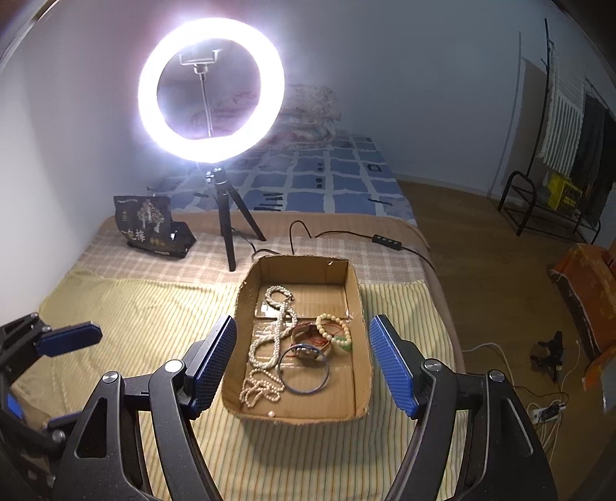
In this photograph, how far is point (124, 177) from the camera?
668 mm

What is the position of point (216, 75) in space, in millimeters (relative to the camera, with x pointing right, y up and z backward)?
(-135, 281, -272)

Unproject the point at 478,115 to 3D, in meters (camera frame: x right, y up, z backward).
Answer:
(1.267, 1.018, -1.124)

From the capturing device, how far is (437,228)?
3.808 ft

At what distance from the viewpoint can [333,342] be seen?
0.325 m

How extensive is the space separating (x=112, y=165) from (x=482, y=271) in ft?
5.338

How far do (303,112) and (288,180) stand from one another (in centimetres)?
40.6

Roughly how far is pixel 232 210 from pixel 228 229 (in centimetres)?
24.2

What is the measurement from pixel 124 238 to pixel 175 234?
0.855ft

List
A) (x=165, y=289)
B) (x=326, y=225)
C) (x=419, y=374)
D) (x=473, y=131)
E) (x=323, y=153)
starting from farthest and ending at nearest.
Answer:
(x=473, y=131), (x=323, y=153), (x=326, y=225), (x=165, y=289), (x=419, y=374)

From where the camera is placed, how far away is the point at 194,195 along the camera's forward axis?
2.451 feet

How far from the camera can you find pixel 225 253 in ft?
1.672

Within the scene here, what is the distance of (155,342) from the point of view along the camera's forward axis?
0.334 m

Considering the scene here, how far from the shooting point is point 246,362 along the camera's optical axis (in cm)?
31.4

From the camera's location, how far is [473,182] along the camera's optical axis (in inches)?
58.52

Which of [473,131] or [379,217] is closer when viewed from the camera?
[379,217]

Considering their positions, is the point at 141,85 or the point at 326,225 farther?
the point at 326,225
